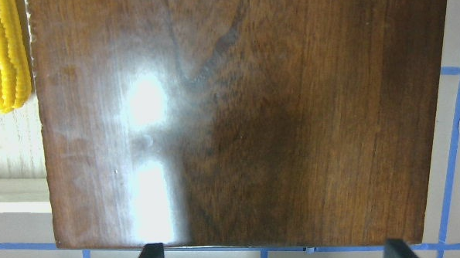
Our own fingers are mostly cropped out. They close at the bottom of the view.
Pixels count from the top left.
the corn at [11, 72] forward separation from the fingertips along the gripper's pointing direction (inches): 5.1
the corn at [11, 72] left/right of gripper: left
Fingers up or down in cam image for the corn at [11, 72]: up
